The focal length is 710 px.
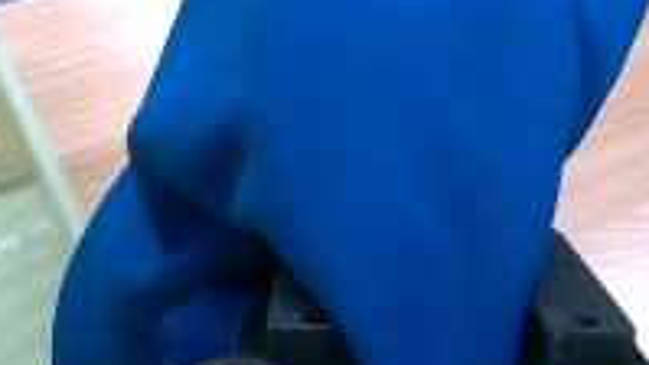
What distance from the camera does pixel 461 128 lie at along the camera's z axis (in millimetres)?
78

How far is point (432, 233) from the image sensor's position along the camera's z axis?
0.248ft

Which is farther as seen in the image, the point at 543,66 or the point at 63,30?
the point at 63,30

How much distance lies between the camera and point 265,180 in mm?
76

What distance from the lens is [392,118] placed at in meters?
0.077

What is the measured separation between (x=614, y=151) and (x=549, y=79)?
0.267 metres

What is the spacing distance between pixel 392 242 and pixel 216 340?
3.2 cm

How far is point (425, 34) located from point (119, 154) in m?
0.271

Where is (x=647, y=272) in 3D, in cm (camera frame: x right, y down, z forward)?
(13.3, 3.7, 28.3)

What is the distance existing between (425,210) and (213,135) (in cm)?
2.5

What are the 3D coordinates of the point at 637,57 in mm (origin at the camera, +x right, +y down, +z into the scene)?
(163, -65, 365)

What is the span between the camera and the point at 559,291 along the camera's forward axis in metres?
0.080

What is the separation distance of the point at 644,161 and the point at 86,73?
0.273 m

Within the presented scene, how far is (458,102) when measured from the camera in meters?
0.078

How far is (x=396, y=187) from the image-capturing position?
0.076 meters

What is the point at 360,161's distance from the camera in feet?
0.248

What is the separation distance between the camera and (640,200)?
307mm

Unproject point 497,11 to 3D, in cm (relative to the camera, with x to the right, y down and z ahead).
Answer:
(2.0, -1.9, 8.1)

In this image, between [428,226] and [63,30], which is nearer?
[428,226]
